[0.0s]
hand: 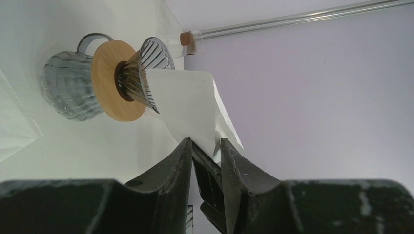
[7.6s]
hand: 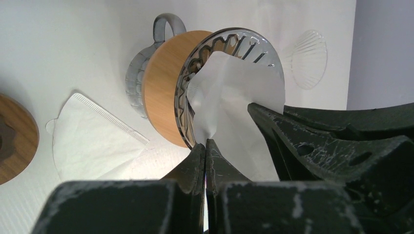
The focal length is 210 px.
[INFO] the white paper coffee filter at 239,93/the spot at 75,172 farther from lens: the spot at 75,172
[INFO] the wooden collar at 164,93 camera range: 19.3 cm
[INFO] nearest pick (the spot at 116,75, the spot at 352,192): the spot at 352,192
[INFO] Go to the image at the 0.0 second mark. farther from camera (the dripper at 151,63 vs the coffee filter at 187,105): the dripper
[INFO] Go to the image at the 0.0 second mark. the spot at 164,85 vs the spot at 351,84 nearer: the spot at 164,85
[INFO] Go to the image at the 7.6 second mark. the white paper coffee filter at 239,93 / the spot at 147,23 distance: 19.0 cm
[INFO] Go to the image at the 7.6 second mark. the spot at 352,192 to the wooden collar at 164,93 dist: 16.2 cm
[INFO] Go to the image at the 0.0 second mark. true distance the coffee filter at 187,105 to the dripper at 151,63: 20.1 cm
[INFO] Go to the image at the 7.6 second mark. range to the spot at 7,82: 21.3 cm
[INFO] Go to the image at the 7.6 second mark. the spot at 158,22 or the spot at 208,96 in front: the spot at 208,96
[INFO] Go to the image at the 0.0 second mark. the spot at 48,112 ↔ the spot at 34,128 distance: 3.0 cm
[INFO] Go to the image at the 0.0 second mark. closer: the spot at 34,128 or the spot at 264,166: the spot at 34,128
